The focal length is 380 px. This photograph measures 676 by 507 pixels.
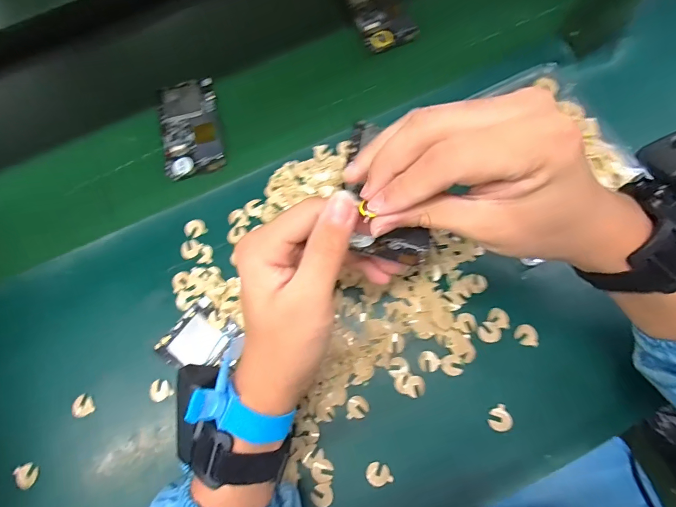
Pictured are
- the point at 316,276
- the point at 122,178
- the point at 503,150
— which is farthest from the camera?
the point at 122,178

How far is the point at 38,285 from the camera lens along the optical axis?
343 mm

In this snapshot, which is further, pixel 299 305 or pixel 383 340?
pixel 383 340

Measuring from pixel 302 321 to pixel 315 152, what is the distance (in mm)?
224

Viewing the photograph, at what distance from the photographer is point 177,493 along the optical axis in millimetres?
252

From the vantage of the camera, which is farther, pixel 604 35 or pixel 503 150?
pixel 604 35

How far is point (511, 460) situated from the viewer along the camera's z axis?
316 millimetres

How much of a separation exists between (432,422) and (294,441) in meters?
0.116

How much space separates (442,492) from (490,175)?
260 millimetres

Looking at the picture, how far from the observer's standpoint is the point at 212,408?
23.8 centimetres

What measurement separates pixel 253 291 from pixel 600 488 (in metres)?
0.447

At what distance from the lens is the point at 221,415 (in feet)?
0.772

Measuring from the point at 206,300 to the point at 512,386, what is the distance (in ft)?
0.920

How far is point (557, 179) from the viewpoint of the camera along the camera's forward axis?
0.188m

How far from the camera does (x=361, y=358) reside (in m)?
0.336

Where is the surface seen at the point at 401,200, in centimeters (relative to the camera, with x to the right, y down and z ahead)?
(3.2, -2.7, 20.0)

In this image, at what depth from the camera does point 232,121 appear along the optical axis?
0.449 m

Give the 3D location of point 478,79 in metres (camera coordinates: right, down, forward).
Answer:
(0.165, -0.208, 0.473)

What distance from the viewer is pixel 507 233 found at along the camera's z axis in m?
0.216

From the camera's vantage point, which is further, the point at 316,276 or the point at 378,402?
the point at 378,402

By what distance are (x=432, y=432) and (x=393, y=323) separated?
93 mm

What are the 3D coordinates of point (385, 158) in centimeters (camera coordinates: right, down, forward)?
(2.5, -5.1, 21.0)

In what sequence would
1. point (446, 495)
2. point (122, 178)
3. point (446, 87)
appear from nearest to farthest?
point (446, 495)
point (122, 178)
point (446, 87)
